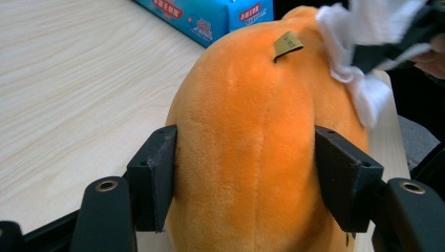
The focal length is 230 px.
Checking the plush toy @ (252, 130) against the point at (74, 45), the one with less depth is the plush toy @ (252, 130).
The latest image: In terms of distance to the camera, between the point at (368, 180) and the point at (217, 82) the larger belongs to the point at (217, 82).
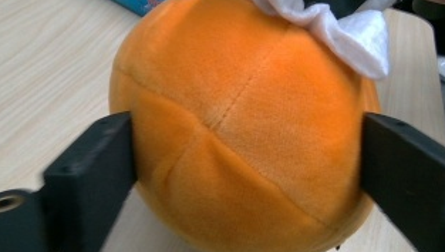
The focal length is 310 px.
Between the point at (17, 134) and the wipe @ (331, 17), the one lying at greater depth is the point at (17, 134).
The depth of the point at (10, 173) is 187 mm.
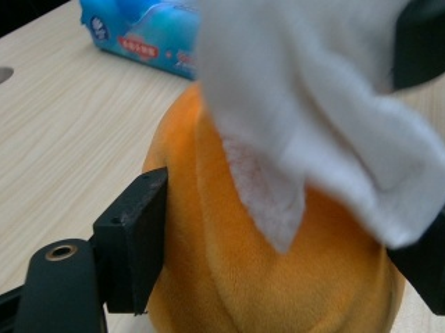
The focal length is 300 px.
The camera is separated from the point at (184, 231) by 81 mm.
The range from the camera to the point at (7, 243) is 213 mm.
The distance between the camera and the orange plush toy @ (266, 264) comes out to 73 mm.
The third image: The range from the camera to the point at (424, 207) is 66 mm.
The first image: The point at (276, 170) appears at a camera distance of 75 mm.
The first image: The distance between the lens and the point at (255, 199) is 72 mm.
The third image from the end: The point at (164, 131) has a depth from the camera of 89 mm.
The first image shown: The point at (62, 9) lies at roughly 284 mm from the camera.
